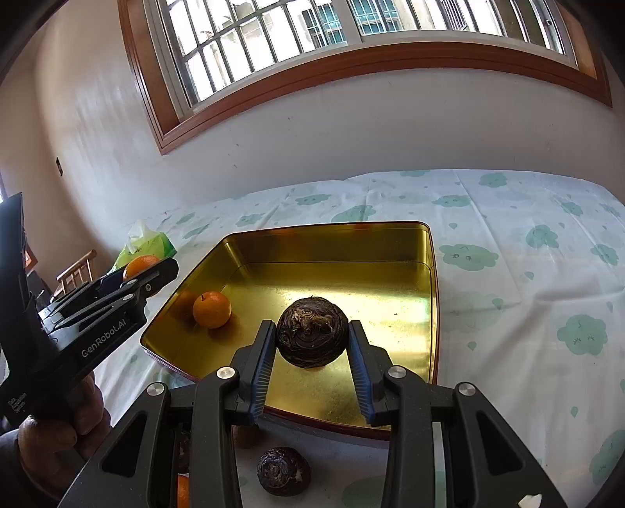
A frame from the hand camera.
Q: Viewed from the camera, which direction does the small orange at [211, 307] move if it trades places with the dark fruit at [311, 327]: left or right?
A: right
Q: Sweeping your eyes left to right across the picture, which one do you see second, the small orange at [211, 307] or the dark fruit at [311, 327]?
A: the dark fruit
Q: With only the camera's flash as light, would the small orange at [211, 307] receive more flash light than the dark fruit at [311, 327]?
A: no
